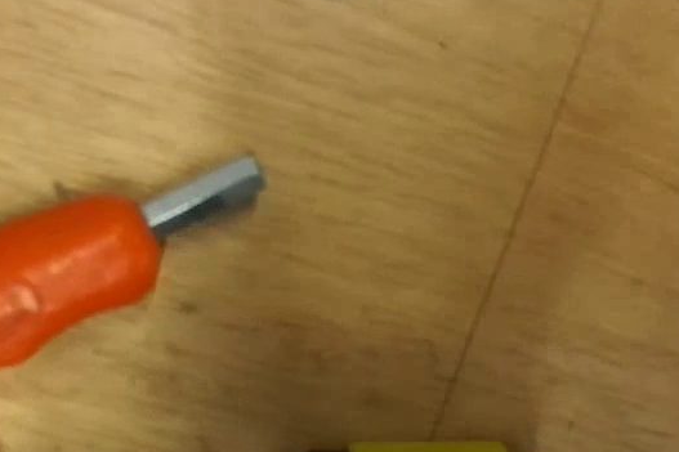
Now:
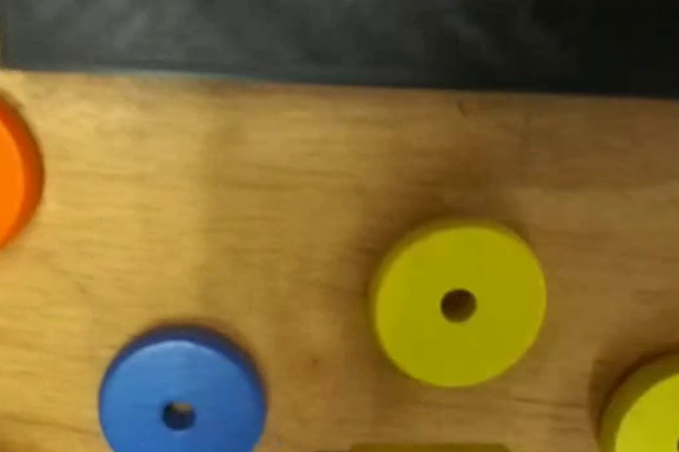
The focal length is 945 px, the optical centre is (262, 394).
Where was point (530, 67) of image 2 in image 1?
out of view
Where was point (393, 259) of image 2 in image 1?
out of view
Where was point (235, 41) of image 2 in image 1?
out of view
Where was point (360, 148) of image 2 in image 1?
out of view
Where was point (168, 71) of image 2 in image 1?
out of view
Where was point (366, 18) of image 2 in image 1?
out of view
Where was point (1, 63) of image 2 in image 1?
out of view
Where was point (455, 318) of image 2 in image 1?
out of view
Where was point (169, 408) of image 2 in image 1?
out of view
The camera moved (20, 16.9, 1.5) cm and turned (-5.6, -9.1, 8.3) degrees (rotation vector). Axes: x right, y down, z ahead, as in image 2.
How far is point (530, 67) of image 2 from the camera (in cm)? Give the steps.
Same point in image 1: out of view, so can't triangulate
Depth by eye ≈ 17.7 cm
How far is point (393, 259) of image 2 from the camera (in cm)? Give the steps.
Same point in image 1: out of view, so can't triangulate
Depth by eye ≈ 19.8 cm
